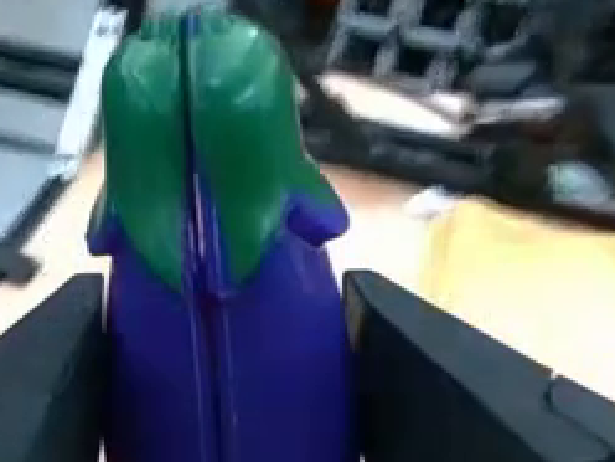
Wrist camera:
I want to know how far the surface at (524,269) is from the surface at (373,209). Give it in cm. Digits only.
12
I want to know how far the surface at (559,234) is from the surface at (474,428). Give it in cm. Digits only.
60
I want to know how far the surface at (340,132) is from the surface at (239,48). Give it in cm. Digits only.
63
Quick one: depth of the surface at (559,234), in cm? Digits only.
66
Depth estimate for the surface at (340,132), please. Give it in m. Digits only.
0.71
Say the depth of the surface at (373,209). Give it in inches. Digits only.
27
